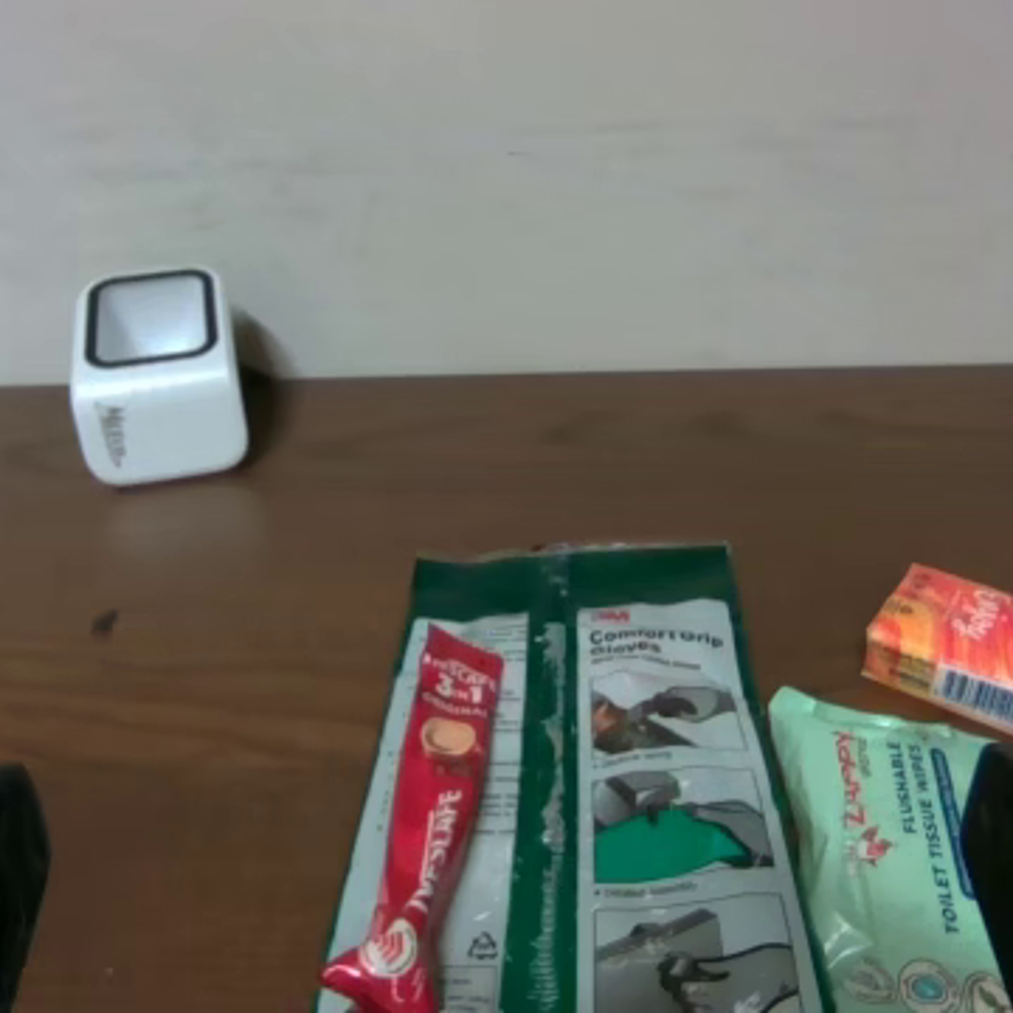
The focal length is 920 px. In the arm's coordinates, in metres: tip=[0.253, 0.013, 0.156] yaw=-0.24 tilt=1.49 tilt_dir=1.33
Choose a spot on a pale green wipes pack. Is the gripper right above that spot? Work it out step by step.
Pale green wipes pack: pixel (879, 769)
Going straight down, the gripper lands: below the image
Offset right in the image ≈ 0.108 m
Offset up in the image ≈ 0.134 m
Image right, in the arm's axes = (cos(yaw), sin(yaw)) = (cos(-0.24), sin(-0.24)) = (0.971, -0.238)
Image up, in the arm's axes = (-sin(yaw), cos(yaw)) = (0.238, 0.971)
Move = offset right × image right + offset up × image up = 0.108 × (0.971, -0.238) + 0.134 × (0.238, 0.971) = (0.137, 0.104) m
Goal = tip + move = (0.253, 0.013) + (0.137, 0.104) = (0.390, 0.117) m
Length of the move = √(0.137² + 0.104²) = 0.172 m
Lined up (within 0.02 m)? 0.172 ≥ 0.02, so no
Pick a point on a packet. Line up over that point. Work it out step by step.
Packet: pixel (378, 972)
Going straight down, the gripper lands: below the image
Offset right in the image ≈ -0.039 m
Offset up in the image ≈ 0.085 m
Image right, in the arm's axes = (cos(yaw), sin(yaw)) = (cos(-0.24), sin(-0.24)) = (0.971, -0.238)
Image up, in the arm's axes = (-sin(yaw), cos(yaw)) = (0.238, 0.971)
Move = offset right × image right + offset up × image up = -0.039 × (0.971, -0.238) + 0.085 × (0.238, 0.971) = (-0.018, 0.092) m
Goal = tip + move = (0.253, 0.013) + (-0.018, 0.092) = (0.235, 0.105) m
Length of the move = √((-0.018)² + 0.092²) = 0.094 m
Lined up before the move (within 0.02 m)? 0.094 ≥ 0.02, so no
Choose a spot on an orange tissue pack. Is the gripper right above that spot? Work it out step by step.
Orange tissue pack: pixel (975, 648)
Going straight down, the gripper lands: below the image
Offset right in the image ≈ 0.165 m
Offset up in the image ≈ 0.194 m
Image right, in the arm's axes = (cos(yaw), sin(yaw)) = (cos(-0.24), sin(-0.24)) = (0.971, -0.238)
Image up, in the arm's axes = (-sin(yaw), cos(yaw)) = (0.238, 0.971)
Move = offset right × image right + offset up × image up = 0.165 × (0.971, -0.238) + 0.194 × (0.238, 0.971) = (0.206, 0.149) m
Goal = tip + move = (0.253, 0.013) + (0.206, 0.149) = (0.459, 0.162) m
Length of the move = √(0.206² + 0.149²) = 0.254 m
Lined up (within 0.02 m)? 0.254 ≥ 0.02, so no
